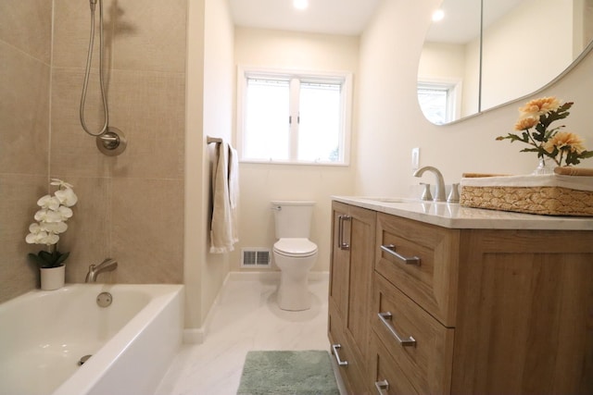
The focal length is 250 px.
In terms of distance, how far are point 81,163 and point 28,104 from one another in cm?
33

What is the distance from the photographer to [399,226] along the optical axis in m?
0.69

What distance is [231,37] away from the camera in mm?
2230

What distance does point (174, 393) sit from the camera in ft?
3.74

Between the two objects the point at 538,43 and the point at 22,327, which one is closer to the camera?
the point at 538,43

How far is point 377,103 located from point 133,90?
5.54ft

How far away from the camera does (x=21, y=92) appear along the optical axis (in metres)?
1.19

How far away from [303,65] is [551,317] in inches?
98.6

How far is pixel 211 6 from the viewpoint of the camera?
1.55m

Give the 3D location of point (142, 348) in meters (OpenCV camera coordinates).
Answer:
(-0.61, 0.60, 1.00)

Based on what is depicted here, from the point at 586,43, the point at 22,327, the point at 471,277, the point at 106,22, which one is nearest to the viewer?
the point at 471,277

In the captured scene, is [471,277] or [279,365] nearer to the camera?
[471,277]

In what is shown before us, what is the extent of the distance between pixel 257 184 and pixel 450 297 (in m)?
2.08

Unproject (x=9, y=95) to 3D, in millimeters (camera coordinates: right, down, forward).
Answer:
(-1287, -457, 1124)

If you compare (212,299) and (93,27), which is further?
(212,299)

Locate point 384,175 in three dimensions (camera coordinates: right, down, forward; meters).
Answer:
(0.65, -0.16, 1.85)

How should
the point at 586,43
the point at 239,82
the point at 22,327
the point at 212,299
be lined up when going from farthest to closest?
the point at 239,82
the point at 212,299
the point at 22,327
the point at 586,43

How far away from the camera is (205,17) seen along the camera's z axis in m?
1.42

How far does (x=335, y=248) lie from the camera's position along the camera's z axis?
1313mm

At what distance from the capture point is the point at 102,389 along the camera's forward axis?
0.74m

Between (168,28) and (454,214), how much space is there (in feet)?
5.52

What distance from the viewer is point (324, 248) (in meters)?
2.51

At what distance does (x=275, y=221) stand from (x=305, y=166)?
2.01 feet
